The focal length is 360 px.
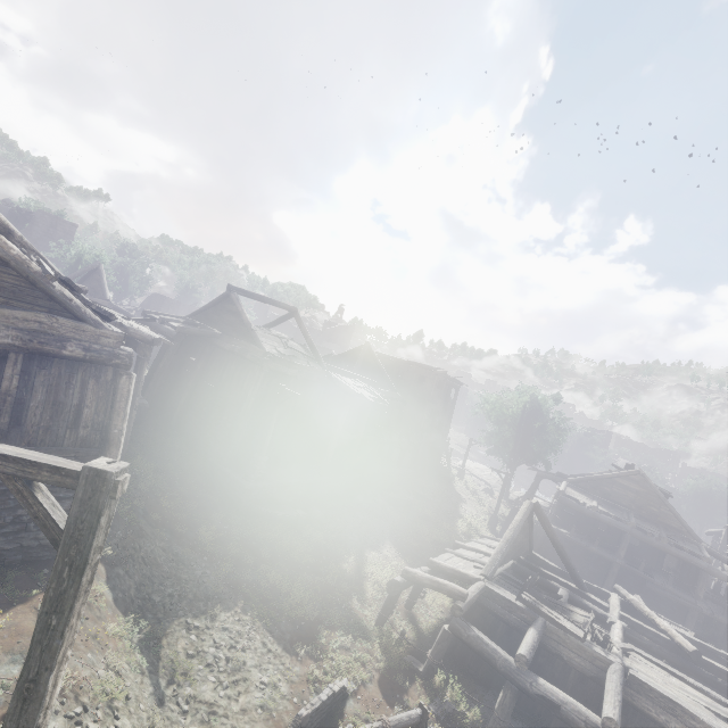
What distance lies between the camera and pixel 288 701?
964 centimetres

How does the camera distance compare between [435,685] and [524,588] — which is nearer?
[435,685]

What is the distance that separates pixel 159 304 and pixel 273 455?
139 feet

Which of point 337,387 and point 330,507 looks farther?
point 337,387

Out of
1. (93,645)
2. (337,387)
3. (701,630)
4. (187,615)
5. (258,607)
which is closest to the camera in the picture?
(93,645)

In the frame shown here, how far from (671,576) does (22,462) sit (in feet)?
108

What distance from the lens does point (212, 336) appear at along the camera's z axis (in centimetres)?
2108

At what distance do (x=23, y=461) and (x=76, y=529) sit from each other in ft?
2.67

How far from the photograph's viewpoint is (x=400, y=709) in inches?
415

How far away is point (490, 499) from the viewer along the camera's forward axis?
1512 inches

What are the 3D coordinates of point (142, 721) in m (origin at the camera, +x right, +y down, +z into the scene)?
(-4.41, 7.13, 7.26)

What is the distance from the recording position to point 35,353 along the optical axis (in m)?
7.66

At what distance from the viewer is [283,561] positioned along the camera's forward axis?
14.9 m

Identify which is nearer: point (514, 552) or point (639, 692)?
point (639, 692)

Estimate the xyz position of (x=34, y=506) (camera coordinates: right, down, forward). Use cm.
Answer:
(-313, 136, 346)

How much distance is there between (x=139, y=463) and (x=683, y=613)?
1346 inches

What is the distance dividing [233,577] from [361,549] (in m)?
7.20

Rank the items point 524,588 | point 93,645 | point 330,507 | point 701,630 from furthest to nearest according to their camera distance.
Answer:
point 701,630 → point 330,507 → point 524,588 → point 93,645

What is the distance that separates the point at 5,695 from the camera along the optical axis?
5629 mm

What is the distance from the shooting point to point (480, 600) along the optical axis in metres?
13.9

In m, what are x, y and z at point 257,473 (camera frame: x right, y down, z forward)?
(-5.06, 5.23, 17.33)

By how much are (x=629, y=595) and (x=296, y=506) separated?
17381mm

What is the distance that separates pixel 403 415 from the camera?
3450 cm
